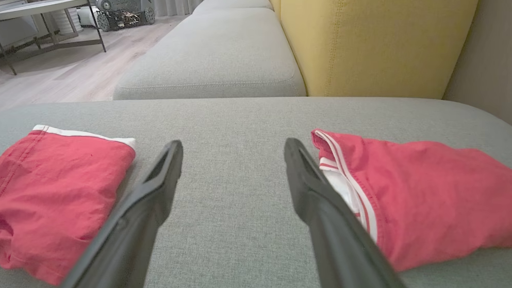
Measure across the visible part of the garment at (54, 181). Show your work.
Physical size ≈ 16.6 cm
Edges: (3, 267), (85, 132)
Size in the image = √((85 - 3)² + (267 - 132)²) = 158 px
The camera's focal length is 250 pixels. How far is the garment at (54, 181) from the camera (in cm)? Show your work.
Distance = focal length · physical size / size in the image = 250 · 16.6 / 158 = 26.3 cm
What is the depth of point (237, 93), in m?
0.680
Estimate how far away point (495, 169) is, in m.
0.258
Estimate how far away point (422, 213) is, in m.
0.219
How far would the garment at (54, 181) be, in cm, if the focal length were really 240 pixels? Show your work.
Distance = focal length · physical size / size in the image = 240 · 16.6 / 158 = 25.2 cm
